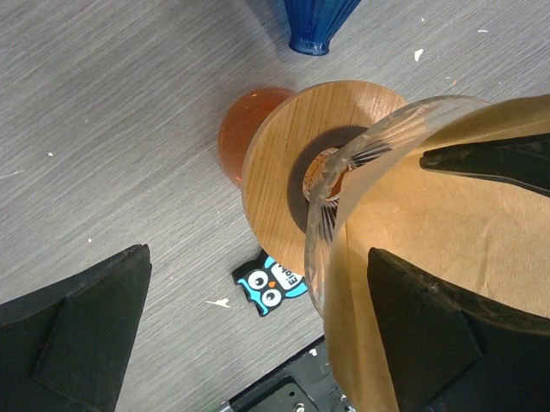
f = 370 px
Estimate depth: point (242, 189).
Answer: 6.8 inches
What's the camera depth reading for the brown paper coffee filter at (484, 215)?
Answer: 5.7 inches
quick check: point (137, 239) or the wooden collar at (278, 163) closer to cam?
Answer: the wooden collar at (278, 163)
